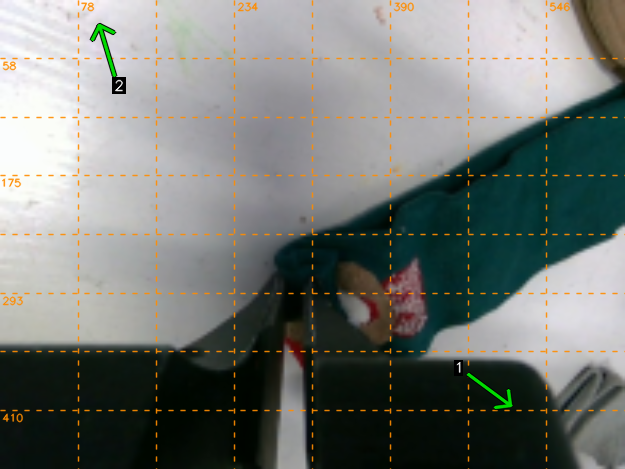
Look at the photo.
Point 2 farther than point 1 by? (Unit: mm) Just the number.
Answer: 70
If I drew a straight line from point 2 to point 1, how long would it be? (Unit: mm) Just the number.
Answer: 123
